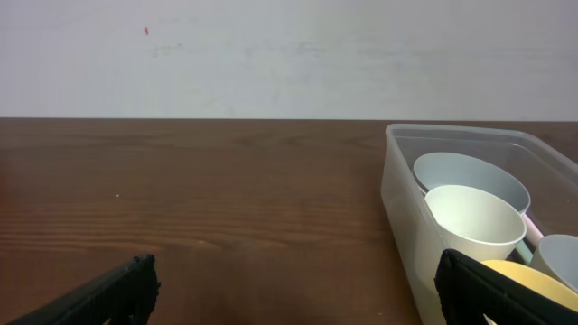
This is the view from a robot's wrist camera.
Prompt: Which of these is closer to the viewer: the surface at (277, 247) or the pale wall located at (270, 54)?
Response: surface at (277, 247)

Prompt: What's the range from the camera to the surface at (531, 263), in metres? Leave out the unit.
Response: 0.218

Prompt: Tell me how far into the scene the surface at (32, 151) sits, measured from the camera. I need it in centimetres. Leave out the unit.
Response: 46.7

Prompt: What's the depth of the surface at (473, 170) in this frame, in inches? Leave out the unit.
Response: 14.0

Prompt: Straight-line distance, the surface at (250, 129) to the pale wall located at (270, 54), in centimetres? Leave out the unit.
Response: 14.5

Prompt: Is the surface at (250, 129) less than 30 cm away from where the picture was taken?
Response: no

